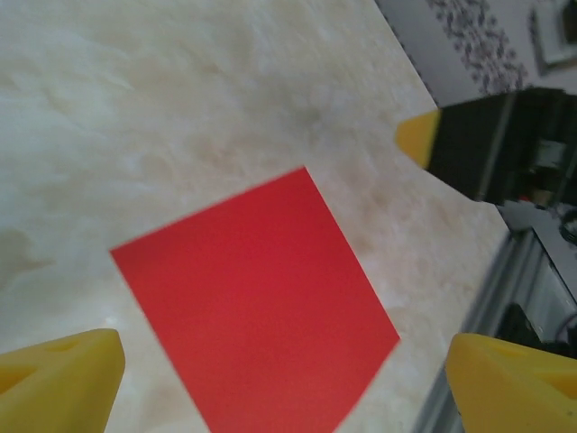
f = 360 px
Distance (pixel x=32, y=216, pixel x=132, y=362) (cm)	10
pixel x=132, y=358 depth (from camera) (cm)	20
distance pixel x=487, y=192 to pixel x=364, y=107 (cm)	28
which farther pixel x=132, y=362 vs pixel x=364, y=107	pixel x=364, y=107
